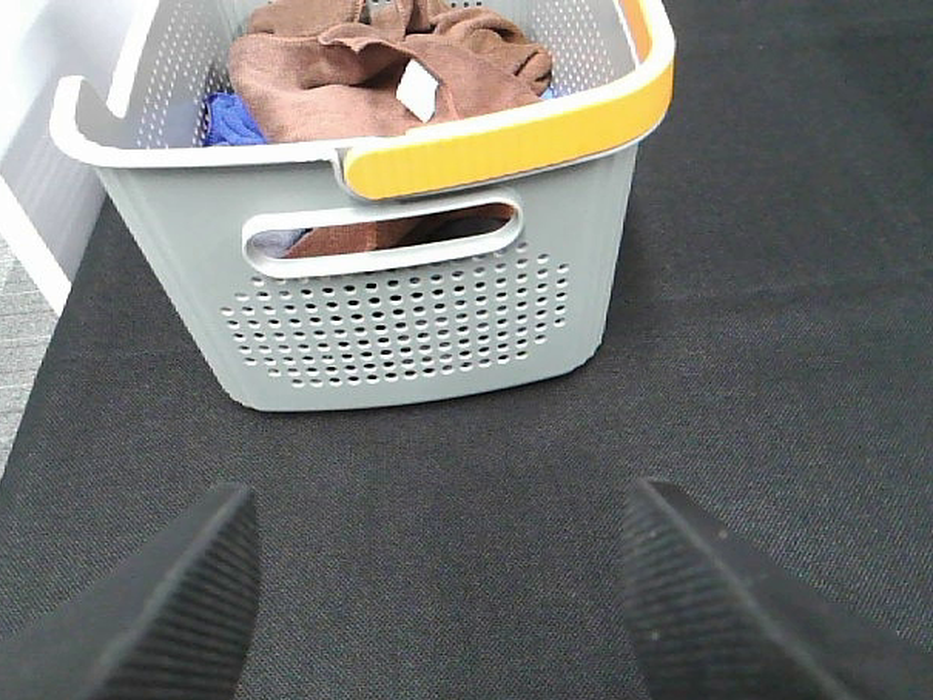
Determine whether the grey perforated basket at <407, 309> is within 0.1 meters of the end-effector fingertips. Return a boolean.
False

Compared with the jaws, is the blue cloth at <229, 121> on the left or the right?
left

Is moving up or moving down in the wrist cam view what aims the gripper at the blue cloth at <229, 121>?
up

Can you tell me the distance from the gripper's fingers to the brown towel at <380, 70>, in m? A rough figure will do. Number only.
0.45

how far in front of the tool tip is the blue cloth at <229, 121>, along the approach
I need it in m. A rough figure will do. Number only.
0.42

